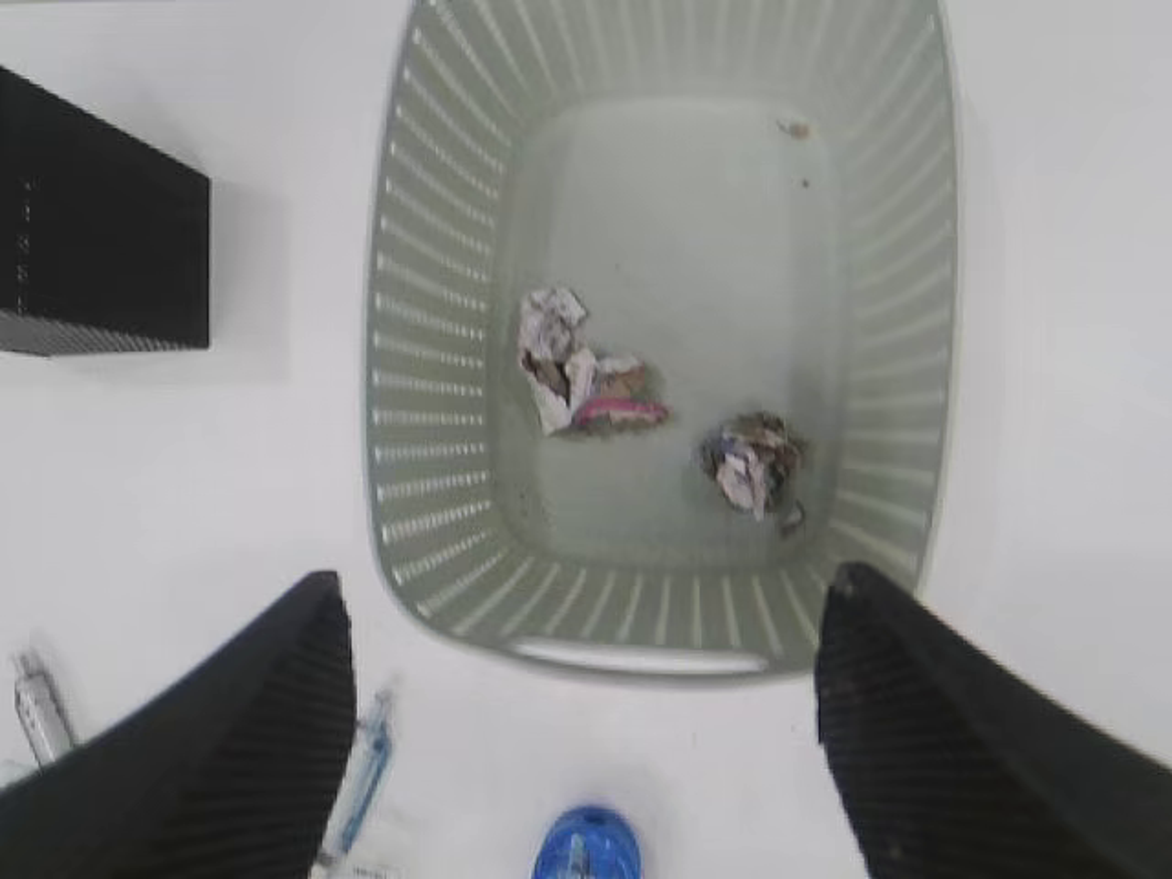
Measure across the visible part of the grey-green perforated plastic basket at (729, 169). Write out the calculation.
True span ≈ 15.8 cm
Edges: (368, 337), (951, 337)
Span in the image = 951 - 368 = 583 px
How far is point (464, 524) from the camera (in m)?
0.303
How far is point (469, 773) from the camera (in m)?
0.331
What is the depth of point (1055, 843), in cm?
6.4
